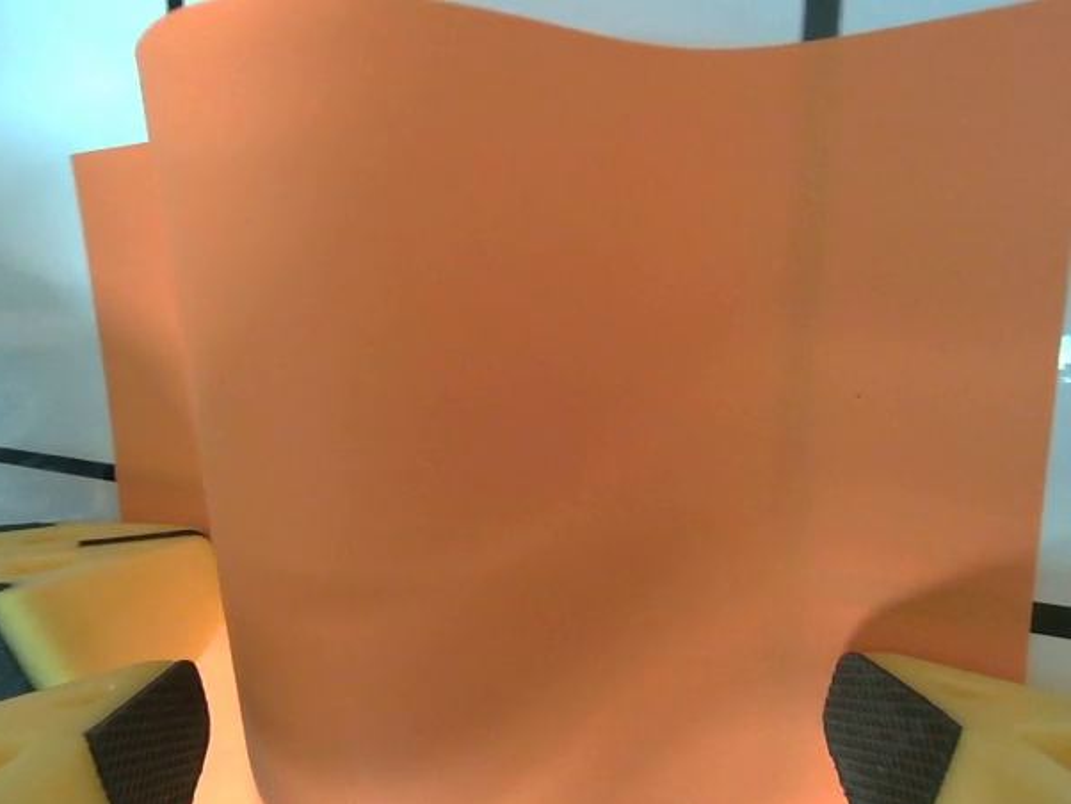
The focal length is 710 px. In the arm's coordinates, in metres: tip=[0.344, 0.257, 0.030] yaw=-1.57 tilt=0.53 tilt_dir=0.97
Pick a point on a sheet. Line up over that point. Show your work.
Sheet: at (538, 356)
Going straight down, the gripper lands at: (565, 637)
Error right in the image ~ -0.003 m
Error up in the image ~ 0.043 m
Image right, in the arm's axes = (cos(yaw), sin(yaw)) = (cos(-1.57), sin(-1.57)) = (0.001, -1.000)
Image up, in the arm's axes = (-sin(yaw), cos(yaw)) = (1.000, 0.001)
Move = error right * image right + error up * image up = -0.003 * (0.001, -1.000) + 0.043 * (1.000, 0.001) = (0.043, 0.003) m
Goal = tip + move = (0.344, 0.257) + (0.043, 0.003) = (0.387, 0.260) m
Length of the move = sqrt(0.043**2 + 0.003**2) = 0.043 m
Already lined up (within 0.02 m)? 0.043 >= 0.02, so no
